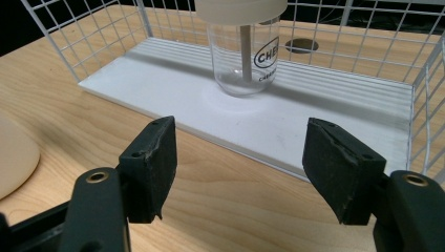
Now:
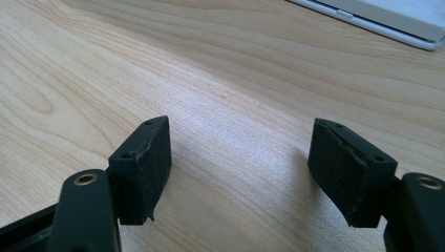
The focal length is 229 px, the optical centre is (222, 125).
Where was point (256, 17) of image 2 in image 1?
[248, 187]
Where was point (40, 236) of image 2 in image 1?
on the gripper
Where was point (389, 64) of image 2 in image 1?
[362, 233]
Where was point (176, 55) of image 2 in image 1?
[186, 234]
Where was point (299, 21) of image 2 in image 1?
[283, 189]
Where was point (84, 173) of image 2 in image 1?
on the gripper
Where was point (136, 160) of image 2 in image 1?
on the gripper
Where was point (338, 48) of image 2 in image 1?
[316, 218]
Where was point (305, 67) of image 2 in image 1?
[290, 242]
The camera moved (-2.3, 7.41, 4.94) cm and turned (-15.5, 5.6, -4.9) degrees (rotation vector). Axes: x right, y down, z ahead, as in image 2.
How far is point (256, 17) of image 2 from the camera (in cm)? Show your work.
Match in image 1: (248, 187)
Lens distortion: small
Corrected for the turn = (248, 187) rotated by (15.5, -5.6, 4.9) degrees = (222, 124)
Parallax in y = 124 - 17 = 107 px
Pixels from centre = 124 - 125 = -1 px
Depth = (focal length * move down - pixels from centre * move ahead) / parallax = (229 * 7.41 - (-1) * 4.94) / 107 = (1696.89 - (-4.94)) / 107 = 1701.83 / 107 = 15.9 cm
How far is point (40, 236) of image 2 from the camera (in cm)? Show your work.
Match in image 1: it moves with the camera, so can't triangulate
Estimated depth: about 5.7 cm
